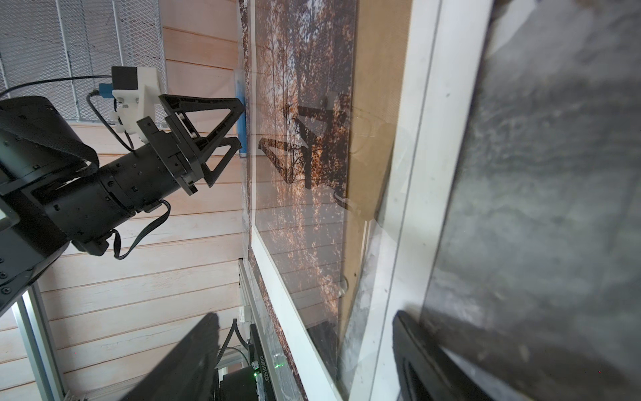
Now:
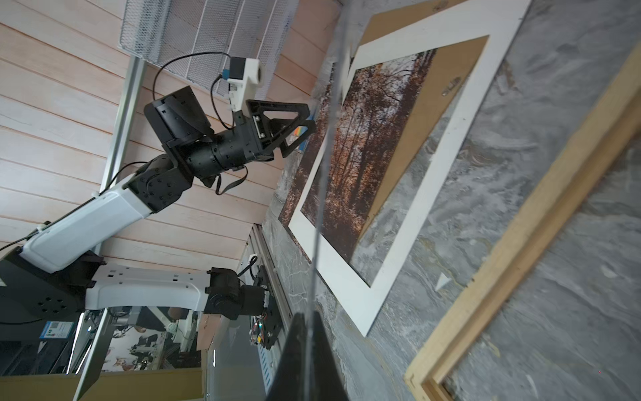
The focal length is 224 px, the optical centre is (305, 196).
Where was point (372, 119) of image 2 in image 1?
[295, 45]
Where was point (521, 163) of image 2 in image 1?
out of view
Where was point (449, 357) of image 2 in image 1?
out of view
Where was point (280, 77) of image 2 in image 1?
[191, 63]
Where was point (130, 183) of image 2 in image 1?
moved
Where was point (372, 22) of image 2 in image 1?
out of view
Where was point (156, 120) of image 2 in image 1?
moved
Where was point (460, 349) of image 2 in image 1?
out of view
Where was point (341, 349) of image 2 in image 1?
out of view
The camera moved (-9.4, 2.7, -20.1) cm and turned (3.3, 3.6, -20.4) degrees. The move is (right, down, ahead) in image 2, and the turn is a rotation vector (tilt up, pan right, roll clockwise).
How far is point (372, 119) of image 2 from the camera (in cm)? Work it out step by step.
Same point in image 1: (295, 45)
Lens distortion: small, but non-square pixels can throw off triangulation
Depth by eye ≈ 37.4 cm
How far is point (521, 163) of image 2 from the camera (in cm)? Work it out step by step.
Same point in image 1: out of view, so can't triangulate
Depth by eye ≈ 19.0 cm
